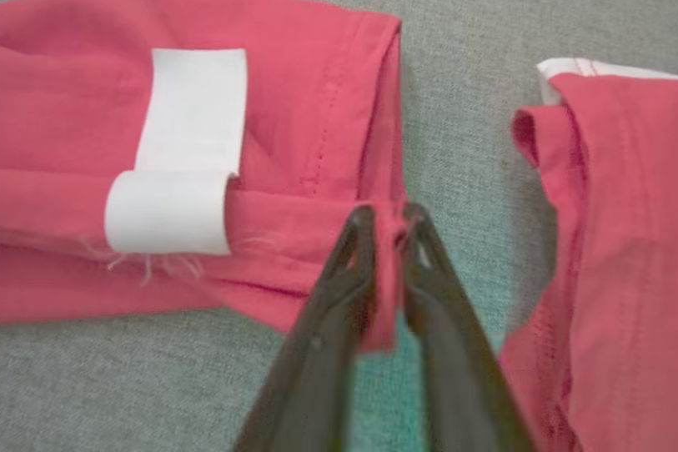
> Say the depth of the garment at [14, 102]. Reply in plain English.
Depth: 4.5 inches.
> How wide is the white label at [189, 152], for grasping purposes? Reply in plain English.
About 1.1 inches, judging by the image.
